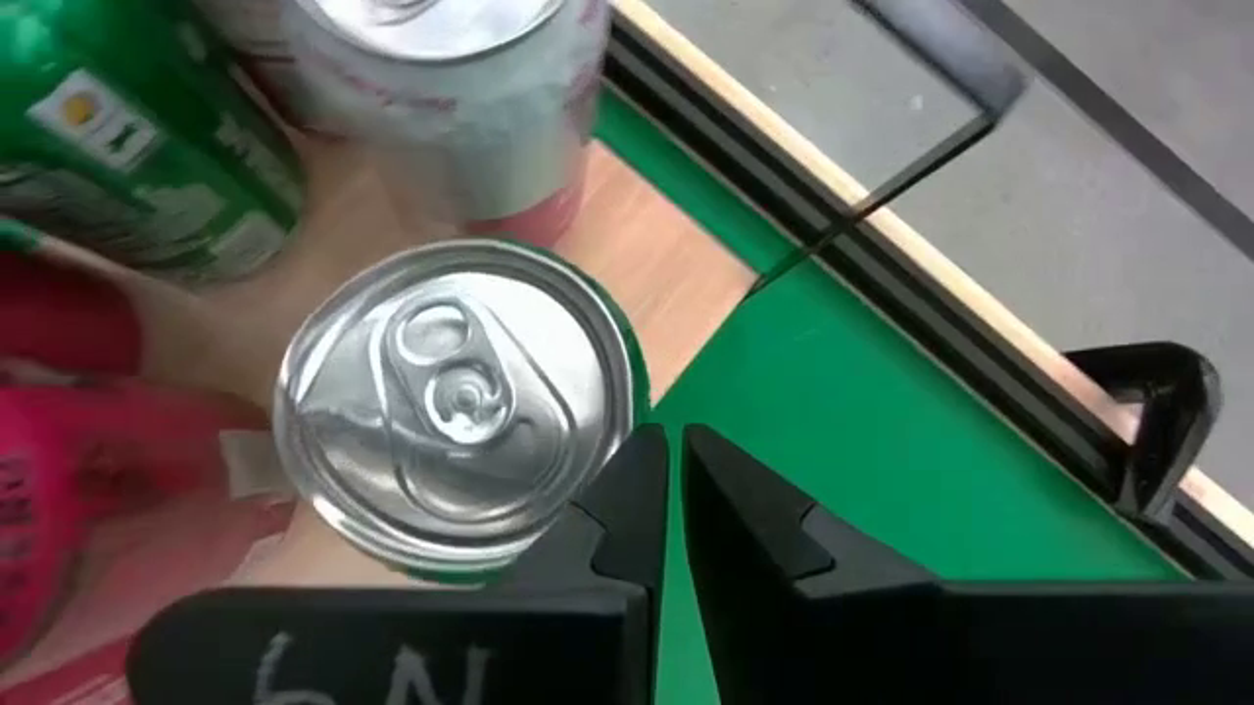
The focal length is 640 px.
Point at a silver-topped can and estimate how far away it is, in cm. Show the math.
Position in the image: (463, 388)
Opposite edges: (328, 521), (577, 272)
Apparent span = √((577 − 328)² + (521 − 272)²) = 352 px
True span ≈ 6.2 cm
Distance from the camera = focal length × true span / apparent span = 640 × 6.2 / 352 = 11.3 cm
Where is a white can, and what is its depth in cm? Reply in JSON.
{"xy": [455, 79], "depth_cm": 11.5}
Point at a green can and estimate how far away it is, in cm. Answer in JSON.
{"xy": [149, 165], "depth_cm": 14.5}
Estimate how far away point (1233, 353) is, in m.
1.265
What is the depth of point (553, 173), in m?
0.163
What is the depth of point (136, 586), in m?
0.130
